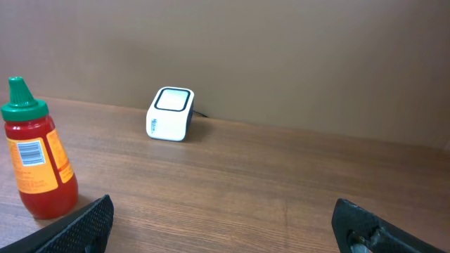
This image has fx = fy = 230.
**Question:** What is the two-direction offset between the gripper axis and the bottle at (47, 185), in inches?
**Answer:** left: 8 in / down: 4 in

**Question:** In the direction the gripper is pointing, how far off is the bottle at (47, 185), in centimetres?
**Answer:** ~14 cm

